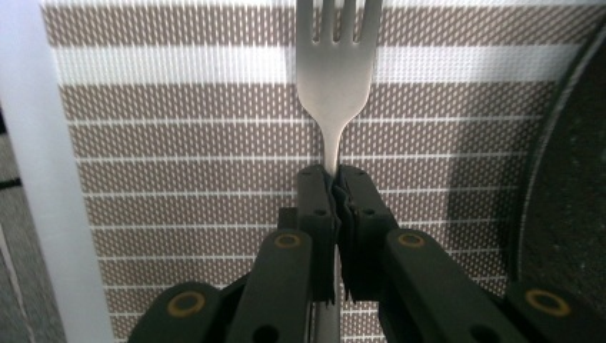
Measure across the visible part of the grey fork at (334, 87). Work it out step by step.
Actual size ≈ 2.2 cm
Opposite edges: (297, 87), (369, 87)
Size in the image = 369 - 297 = 72 px
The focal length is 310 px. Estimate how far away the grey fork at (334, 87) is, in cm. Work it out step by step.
Distance from the camera = focal length × actual size / size in the image = 310 × 2.2 / 72 = 9.5 cm
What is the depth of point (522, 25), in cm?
9.8
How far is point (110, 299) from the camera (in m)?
0.125
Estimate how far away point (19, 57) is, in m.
0.097
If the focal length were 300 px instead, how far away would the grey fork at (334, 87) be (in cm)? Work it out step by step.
Distance from the camera = focal length × actual size / size in the image = 300 × 2.2 / 72 = 9.2 cm
